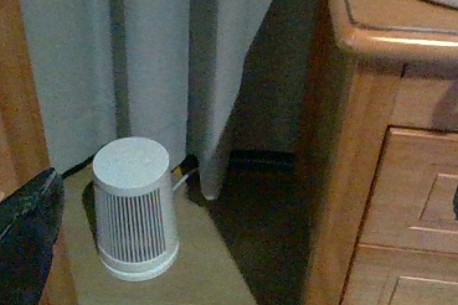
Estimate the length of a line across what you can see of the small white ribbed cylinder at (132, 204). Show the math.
True size ≈ 22.7 cm
Endpoints: (125, 138), (141, 280)
Apparent size = sqrt((141 - 125)^2 + (280 - 138)^2) = 143 px
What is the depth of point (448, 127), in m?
0.407
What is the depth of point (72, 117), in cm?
81.0
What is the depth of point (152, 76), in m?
0.764
